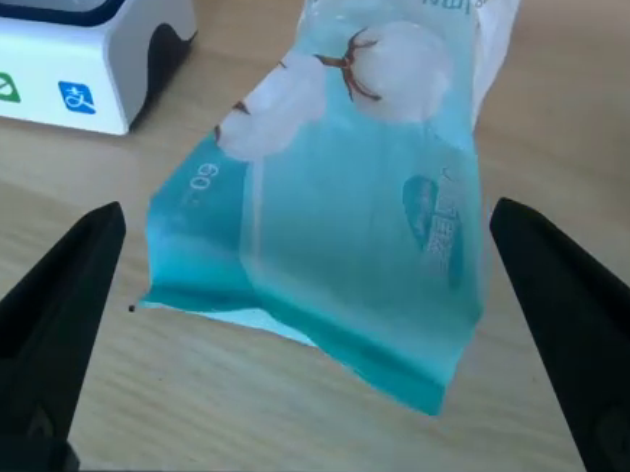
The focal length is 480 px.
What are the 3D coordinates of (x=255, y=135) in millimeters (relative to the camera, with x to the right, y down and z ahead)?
(-20, -33, 156)

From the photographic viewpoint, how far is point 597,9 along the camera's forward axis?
1.135ft

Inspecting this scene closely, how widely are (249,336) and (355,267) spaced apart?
7.3cm

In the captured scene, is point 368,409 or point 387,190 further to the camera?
point 368,409

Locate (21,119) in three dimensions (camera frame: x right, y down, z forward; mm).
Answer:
(-173, -69, 267)

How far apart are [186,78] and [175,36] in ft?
0.082

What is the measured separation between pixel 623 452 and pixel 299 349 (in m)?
0.123

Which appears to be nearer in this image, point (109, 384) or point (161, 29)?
point (109, 384)

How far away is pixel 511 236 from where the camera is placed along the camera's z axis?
0.115 metres

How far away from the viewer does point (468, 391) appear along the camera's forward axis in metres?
0.182

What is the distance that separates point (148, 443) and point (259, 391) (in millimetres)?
44

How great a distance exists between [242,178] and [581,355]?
0.101m

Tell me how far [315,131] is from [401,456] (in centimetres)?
11.6

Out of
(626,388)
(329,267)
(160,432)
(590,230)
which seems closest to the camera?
(626,388)

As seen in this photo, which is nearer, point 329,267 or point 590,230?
point 329,267

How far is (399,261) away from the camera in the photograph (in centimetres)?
13.8

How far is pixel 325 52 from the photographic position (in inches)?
6.68

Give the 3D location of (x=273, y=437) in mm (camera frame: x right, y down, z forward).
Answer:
(-15, 73, 170)

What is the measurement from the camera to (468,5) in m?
0.201

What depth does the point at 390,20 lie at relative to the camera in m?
0.182

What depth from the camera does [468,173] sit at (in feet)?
0.516

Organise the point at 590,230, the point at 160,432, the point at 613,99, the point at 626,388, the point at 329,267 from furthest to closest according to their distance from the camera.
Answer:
the point at 613,99, the point at 590,230, the point at 160,432, the point at 329,267, the point at 626,388

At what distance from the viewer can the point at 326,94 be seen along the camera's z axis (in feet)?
0.528
